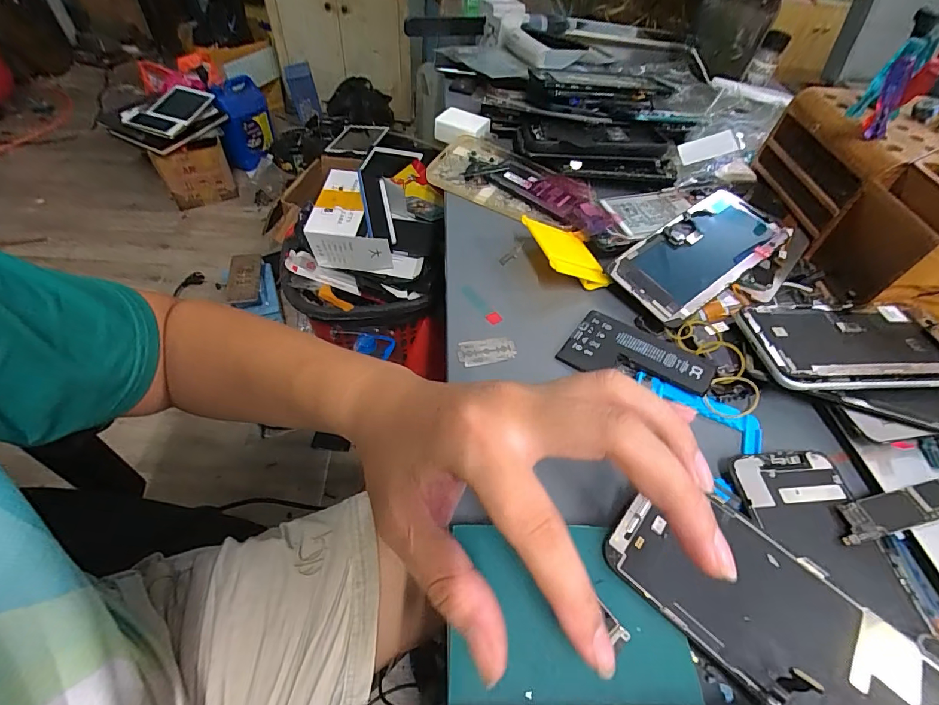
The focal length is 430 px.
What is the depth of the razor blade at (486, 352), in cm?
30.6
